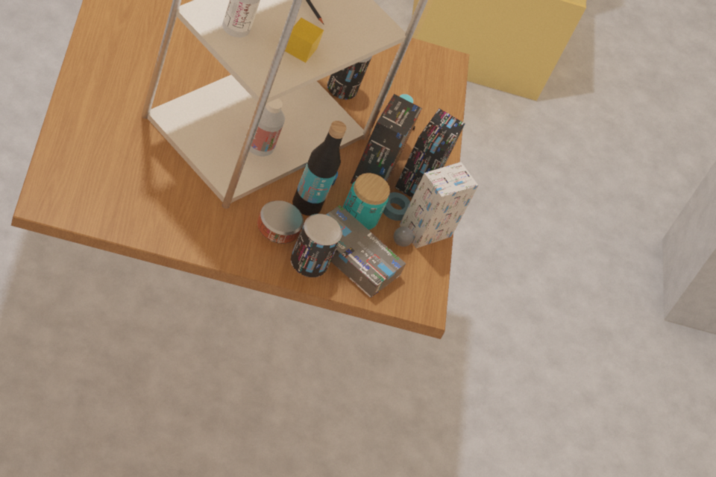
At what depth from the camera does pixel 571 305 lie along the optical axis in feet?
14.655

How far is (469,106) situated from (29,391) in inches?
65.10

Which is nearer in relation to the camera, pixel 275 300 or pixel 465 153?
pixel 275 300

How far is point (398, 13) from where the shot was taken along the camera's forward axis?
500.5 cm

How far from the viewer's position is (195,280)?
4161 mm

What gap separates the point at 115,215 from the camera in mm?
3128

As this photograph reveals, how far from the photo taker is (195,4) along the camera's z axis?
3.102 m

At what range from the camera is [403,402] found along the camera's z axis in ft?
13.484

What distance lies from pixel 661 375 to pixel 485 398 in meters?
0.531

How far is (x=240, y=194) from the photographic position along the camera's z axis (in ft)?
10.595

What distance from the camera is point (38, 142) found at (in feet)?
10.446

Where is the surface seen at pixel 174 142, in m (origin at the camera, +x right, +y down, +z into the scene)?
(-0.361, -0.188, 3.265)

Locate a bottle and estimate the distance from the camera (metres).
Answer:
(268, 129), 3.245 metres

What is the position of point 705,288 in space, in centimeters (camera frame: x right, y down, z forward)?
(92.0, 13.3, 441.4)

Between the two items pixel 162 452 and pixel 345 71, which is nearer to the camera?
pixel 345 71

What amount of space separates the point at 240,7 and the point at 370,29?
295mm

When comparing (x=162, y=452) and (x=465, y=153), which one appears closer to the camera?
(x=162, y=452)

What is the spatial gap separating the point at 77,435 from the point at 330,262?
0.947 metres
